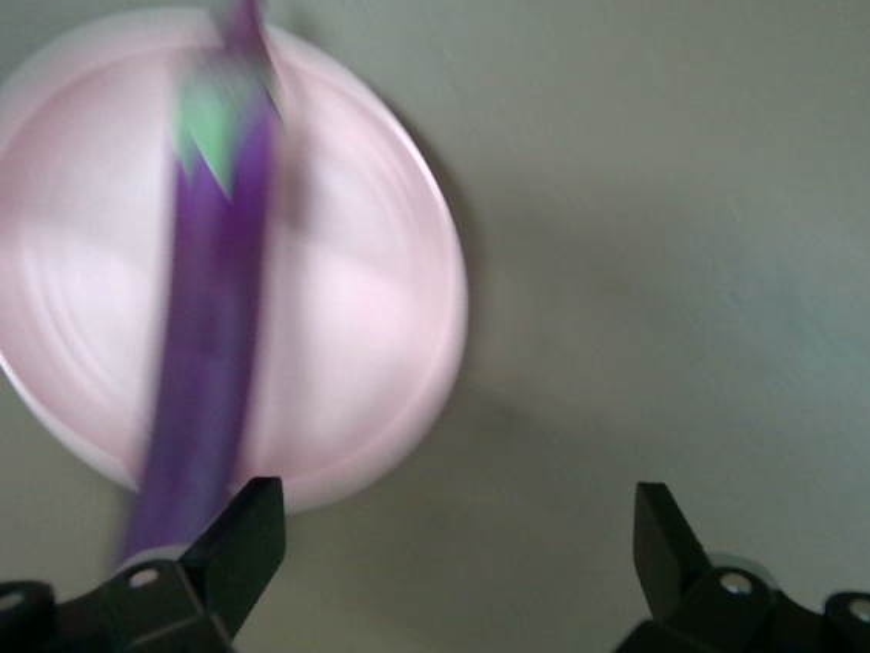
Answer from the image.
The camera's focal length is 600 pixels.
How far back from the lens is the pink plate located at (364,305)?
A) 16.5 inches
B) 10.3 inches
C) 26.5 inches
D) 42.6 inches
B)
I need to line up with the pink plate located at (364,305). How far sideways?
A) left by 1.9 inches
B) right by 1.9 inches
A)
